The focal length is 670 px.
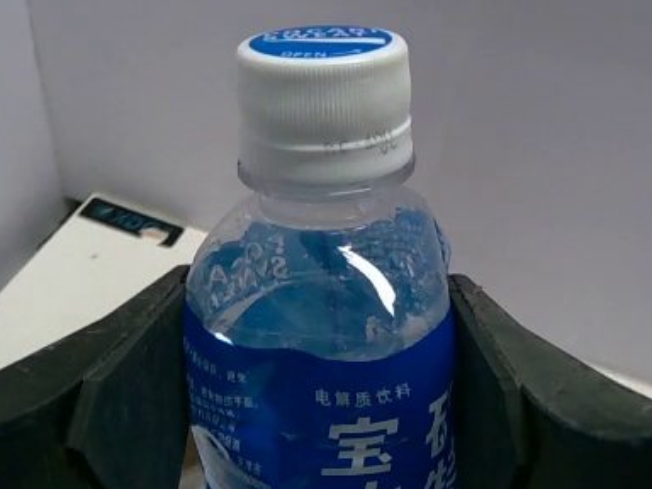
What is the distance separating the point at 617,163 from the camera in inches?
19.88

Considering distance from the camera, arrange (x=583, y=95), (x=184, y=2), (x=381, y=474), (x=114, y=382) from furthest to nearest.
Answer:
(x=184, y=2) → (x=583, y=95) → (x=381, y=474) → (x=114, y=382)

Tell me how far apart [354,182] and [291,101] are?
1.7 centimetres

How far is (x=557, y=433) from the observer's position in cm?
6.8

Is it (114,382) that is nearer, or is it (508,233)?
(114,382)

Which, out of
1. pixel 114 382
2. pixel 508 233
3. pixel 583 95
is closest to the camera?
pixel 114 382

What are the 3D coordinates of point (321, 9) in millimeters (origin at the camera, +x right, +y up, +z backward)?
(-3, 180, -501)

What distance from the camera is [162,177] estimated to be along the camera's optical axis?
678 millimetres

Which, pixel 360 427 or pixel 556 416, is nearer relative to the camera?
pixel 556 416

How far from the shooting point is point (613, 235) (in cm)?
54.8

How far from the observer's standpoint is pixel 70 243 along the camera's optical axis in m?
0.677

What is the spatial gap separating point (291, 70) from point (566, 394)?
0.062m

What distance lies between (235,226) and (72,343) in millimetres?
37

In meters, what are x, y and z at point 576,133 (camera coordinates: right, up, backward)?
(0.192, 0.085, -0.499)

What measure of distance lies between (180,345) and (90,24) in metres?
0.533

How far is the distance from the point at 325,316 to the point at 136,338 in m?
0.030

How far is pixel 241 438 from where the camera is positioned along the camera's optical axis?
11.7 centimetres

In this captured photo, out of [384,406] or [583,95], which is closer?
[384,406]

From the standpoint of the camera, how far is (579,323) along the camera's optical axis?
624mm

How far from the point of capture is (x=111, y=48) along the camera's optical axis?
592 mm

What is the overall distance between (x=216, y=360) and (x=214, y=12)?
0.472 metres

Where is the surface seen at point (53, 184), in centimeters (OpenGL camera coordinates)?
(-29.4, 6.6, -72.4)

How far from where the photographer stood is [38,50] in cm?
61.8
